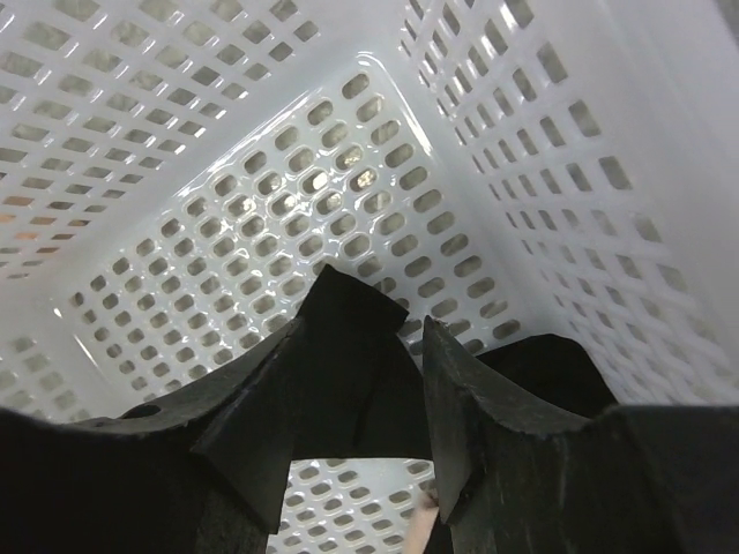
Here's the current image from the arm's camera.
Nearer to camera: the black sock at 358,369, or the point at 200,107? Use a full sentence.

Depth-wise, of the black sock at 358,369 and the point at 200,107, the nearer is the point at 200,107.

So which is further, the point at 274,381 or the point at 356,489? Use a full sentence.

Between the point at 274,381 and the point at 356,489, the object deeper in the scene is the point at 356,489.

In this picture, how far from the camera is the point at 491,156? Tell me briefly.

The point at 491,156 sits 12.7 cm from the camera.

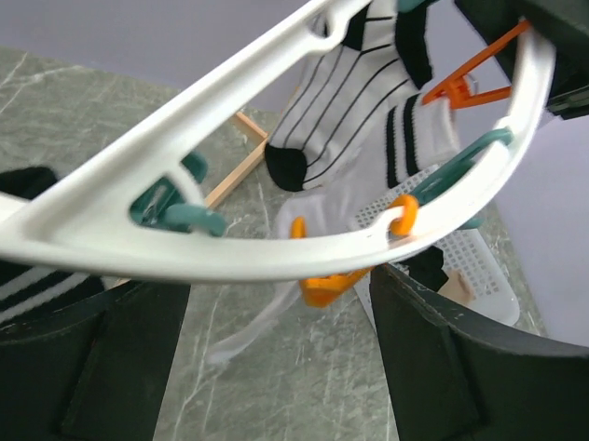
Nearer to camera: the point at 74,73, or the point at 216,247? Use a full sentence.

Depth-wise, of the point at 74,73 and the point at 216,247, the nearer is the point at 216,247.

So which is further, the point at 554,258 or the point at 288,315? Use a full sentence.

Between the point at 554,258 and the point at 288,315, the object deeper in the scene is the point at 554,258.

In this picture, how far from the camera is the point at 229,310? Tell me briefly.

The point at 229,310 sits 48.6 cm from the camera.

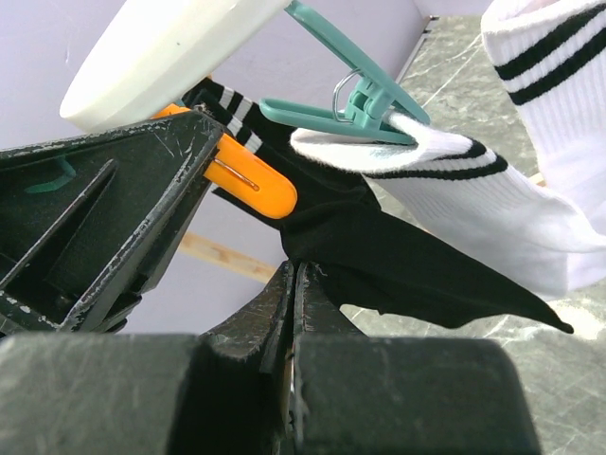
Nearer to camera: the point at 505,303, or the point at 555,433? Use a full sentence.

Depth-wise, of the point at 505,303 and the point at 555,433, the nearer is the point at 505,303.

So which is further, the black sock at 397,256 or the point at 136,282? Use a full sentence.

Between the black sock at 397,256 and the point at 136,282, the object deeper in the scene is the black sock at 397,256.

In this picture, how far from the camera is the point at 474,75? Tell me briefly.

The point at 474,75 sits 59.7 cm from the camera.

